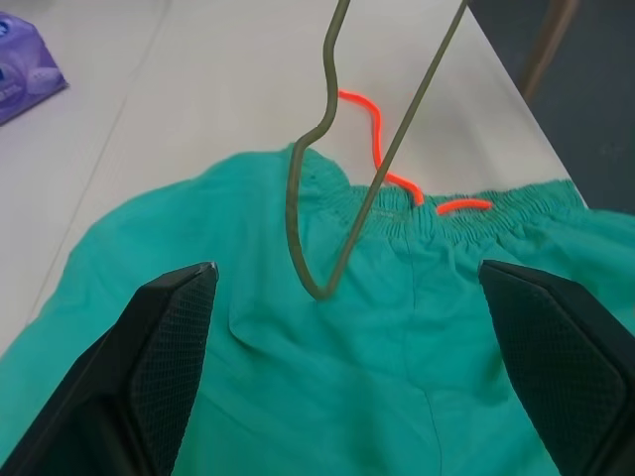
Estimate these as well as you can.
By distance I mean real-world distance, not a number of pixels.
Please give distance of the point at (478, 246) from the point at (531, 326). 0.173 meters
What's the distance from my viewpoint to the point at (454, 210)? 0.271 meters
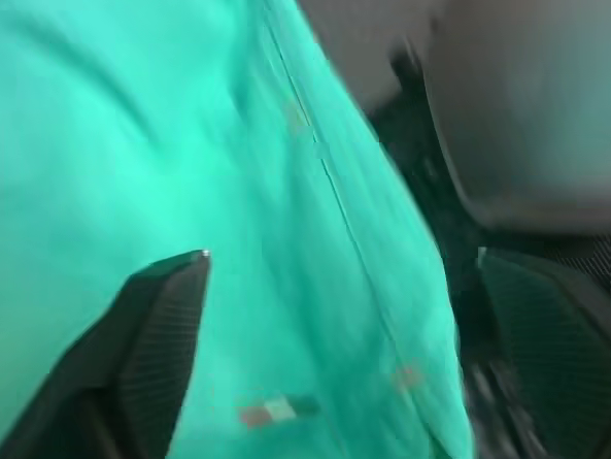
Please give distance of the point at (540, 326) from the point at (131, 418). 0.078 meters
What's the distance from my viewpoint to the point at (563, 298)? 0.075 meters
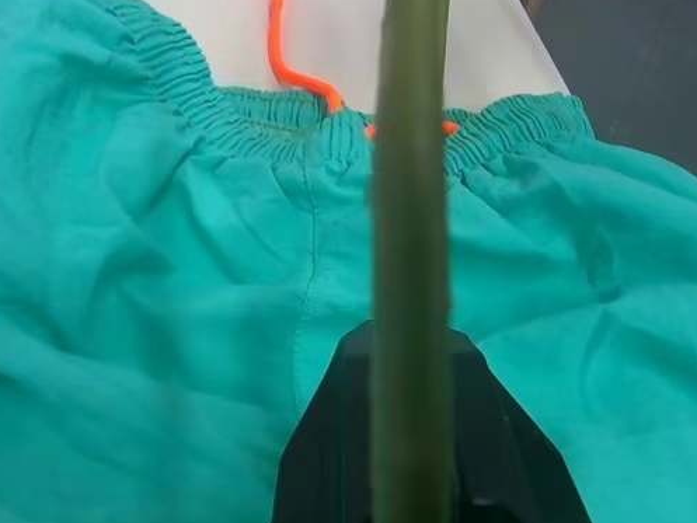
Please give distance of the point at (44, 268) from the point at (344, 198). 0.088 meters
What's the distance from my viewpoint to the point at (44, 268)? 0.140 meters
